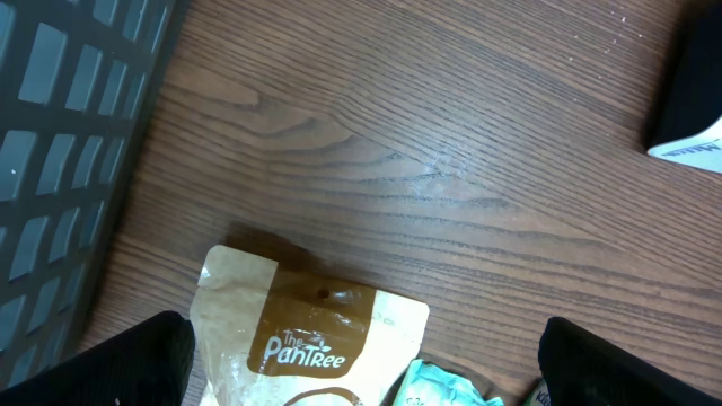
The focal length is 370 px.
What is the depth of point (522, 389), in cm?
27.6
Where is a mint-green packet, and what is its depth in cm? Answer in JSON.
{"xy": [432, 387], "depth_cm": 25.4}
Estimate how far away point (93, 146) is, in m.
0.168
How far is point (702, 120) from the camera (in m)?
0.216
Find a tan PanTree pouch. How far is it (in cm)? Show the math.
Location: (309, 337)
Opposite edges: (192, 319), (398, 377)
Span in pixels = √((398 − 192)² + (377 − 319)²) = 214 px
True span ≈ 14.1 cm
Distance from the camera = focal length × true span / span in pixels = 370 × 14.1 / 214 = 24.4 cm
